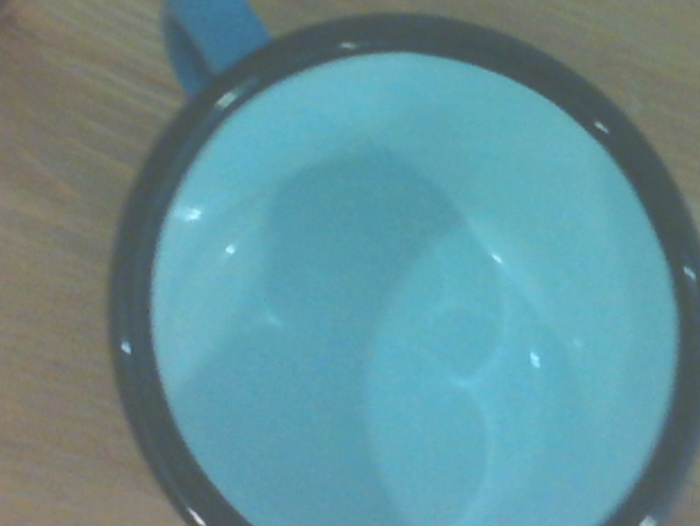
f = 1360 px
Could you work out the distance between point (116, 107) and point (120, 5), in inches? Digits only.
0.9
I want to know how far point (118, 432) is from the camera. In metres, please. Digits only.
0.270
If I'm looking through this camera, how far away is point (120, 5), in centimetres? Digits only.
28.6
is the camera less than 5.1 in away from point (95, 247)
No
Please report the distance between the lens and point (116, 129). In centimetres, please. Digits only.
28.1
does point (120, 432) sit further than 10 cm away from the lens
Yes
